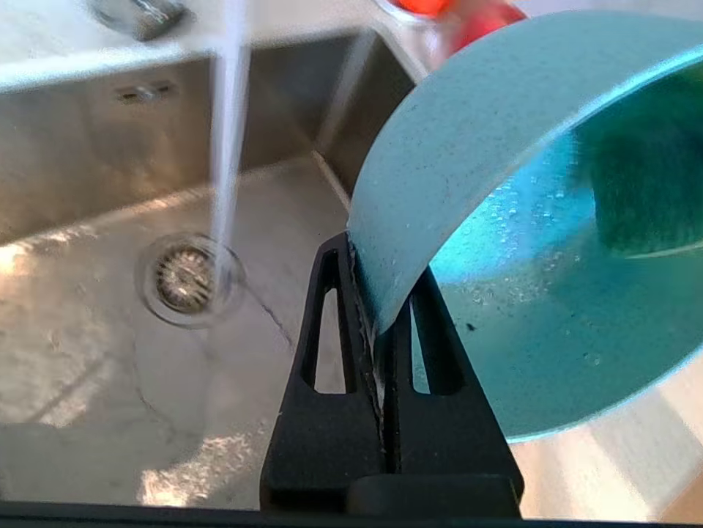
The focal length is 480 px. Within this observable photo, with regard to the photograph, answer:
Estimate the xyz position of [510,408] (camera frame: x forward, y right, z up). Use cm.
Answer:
(15.8, 5.1, -4.7)

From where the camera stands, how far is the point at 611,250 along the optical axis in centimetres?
16.5

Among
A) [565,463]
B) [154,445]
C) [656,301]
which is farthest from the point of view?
[154,445]

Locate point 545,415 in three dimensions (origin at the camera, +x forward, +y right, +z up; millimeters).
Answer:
(155, 62, -48)

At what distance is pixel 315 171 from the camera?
647 millimetres

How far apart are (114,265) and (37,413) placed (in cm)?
16.8

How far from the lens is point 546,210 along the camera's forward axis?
168 mm

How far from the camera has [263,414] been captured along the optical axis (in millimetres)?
497

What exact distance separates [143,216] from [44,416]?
23.7 centimetres

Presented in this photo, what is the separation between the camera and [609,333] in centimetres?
15.9

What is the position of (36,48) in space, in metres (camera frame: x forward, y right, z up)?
(0.346, -0.238, 0.163)

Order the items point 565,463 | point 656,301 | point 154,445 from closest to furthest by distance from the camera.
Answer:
1. point 656,301
2. point 565,463
3. point 154,445

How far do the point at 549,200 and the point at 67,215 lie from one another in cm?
49.7

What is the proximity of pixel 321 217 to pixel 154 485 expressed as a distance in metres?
0.360

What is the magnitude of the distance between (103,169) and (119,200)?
0.192 ft

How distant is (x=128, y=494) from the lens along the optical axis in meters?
0.421

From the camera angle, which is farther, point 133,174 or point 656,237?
point 133,174

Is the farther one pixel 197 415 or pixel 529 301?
pixel 197 415

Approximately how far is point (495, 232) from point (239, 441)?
396 millimetres

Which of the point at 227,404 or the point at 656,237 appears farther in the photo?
the point at 227,404

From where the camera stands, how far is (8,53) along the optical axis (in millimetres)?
337

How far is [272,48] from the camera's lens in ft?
1.472

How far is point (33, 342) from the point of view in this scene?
0.457 metres
